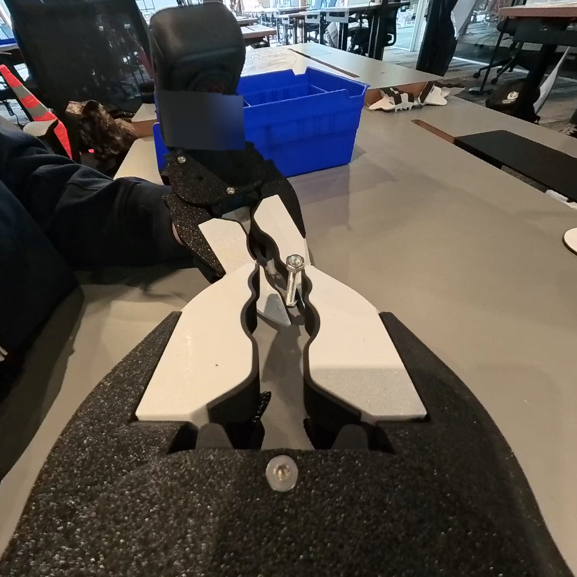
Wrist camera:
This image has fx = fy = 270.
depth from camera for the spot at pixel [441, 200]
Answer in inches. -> ~13.5 in
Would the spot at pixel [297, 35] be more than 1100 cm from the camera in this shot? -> no
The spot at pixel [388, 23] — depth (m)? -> ~3.378 m
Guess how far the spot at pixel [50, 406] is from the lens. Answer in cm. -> ~18.6 cm
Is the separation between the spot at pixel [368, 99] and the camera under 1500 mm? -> yes
